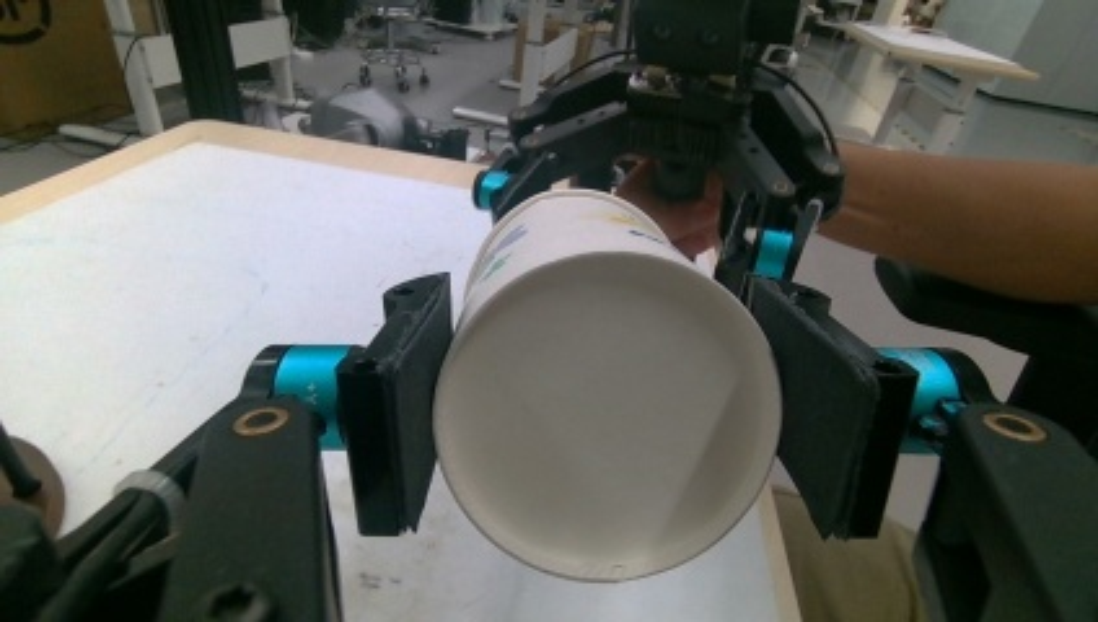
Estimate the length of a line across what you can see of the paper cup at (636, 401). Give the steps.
True size ≈ 5.1 cm
Endpoints: (454, 345), (776, 444)
Size in the image = √((776 - 454)² + (444 - 345)²) = 337 px
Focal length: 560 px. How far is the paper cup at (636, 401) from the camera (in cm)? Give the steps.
Depth = focal length · true size / size in the image = 560 · 5.1 / 337 = 8.5 cm
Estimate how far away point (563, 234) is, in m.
0.09
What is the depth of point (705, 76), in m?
0.22
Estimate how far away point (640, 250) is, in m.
0.08
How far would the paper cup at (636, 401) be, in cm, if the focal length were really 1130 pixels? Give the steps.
Depth = focal length · true size / size in the image = 1130 · 5.1 / 337 = 17.1 cm
